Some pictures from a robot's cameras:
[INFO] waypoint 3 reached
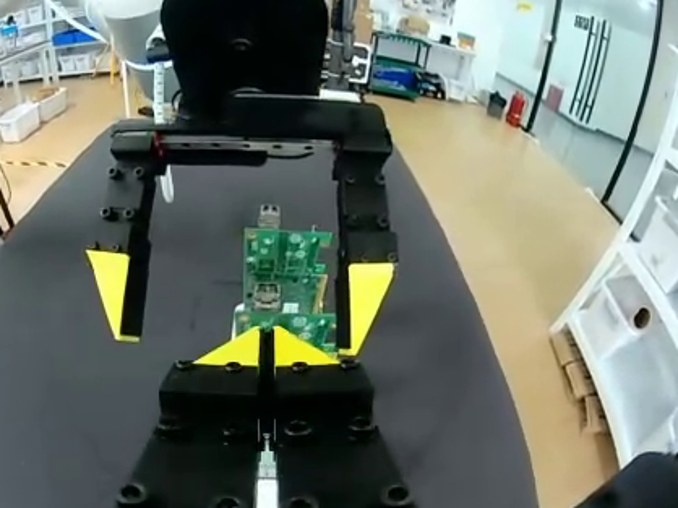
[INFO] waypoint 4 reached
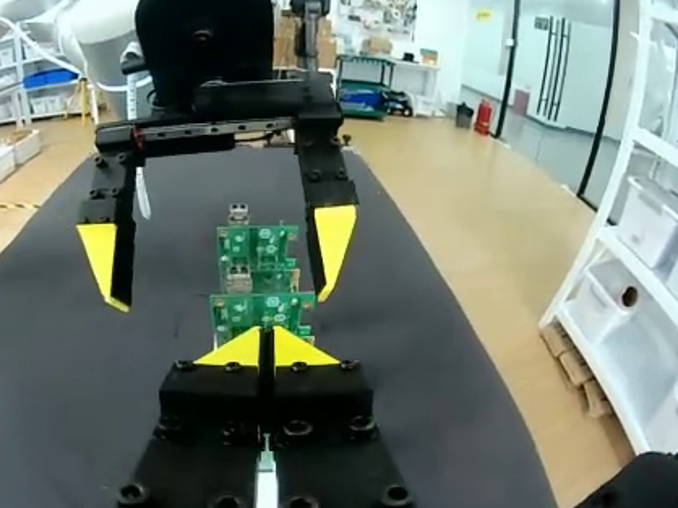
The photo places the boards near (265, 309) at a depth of twenty-one centimetres.
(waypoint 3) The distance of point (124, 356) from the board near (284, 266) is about nineteen centimetres.
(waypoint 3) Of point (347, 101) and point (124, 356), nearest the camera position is point (347, 101).
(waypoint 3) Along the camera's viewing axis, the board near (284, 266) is twenty-seven centimetres out.
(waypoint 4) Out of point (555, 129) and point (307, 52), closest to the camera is point (307, 52).
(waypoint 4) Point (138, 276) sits thirty-nine centimetres from the camera.
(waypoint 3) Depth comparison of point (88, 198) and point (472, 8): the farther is point (472, 8).
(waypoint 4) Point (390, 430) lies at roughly twenty-eight centimetres from the camera.
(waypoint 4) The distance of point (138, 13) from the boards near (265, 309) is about eighteen centimetres.
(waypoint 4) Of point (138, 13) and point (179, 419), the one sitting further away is point (138, 13).
